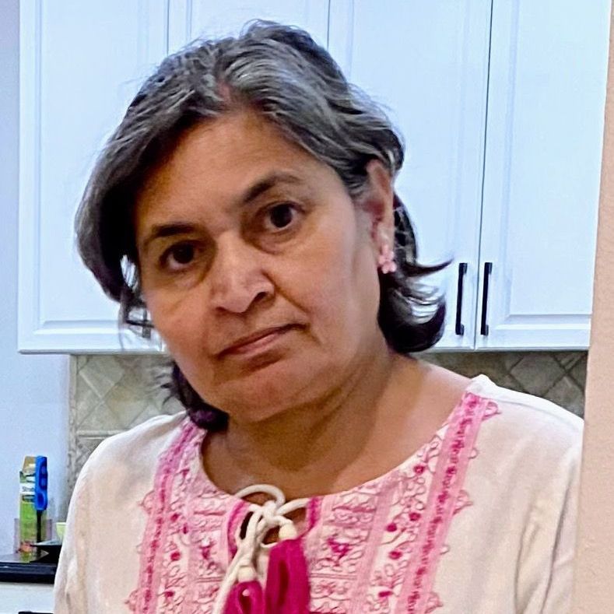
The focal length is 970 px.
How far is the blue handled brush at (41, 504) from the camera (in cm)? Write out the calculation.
Edge pixels: (41, 455), (40, 542)
Actual span across the view ~ 21.4 cm
Apparent span = sqrt((41 - 40)**2 + (542 - 455)**2) = 87 px
Distance from the camera = focal length * actual span / apparent span = 970 * 21.4 / 87 = 238.6 cm
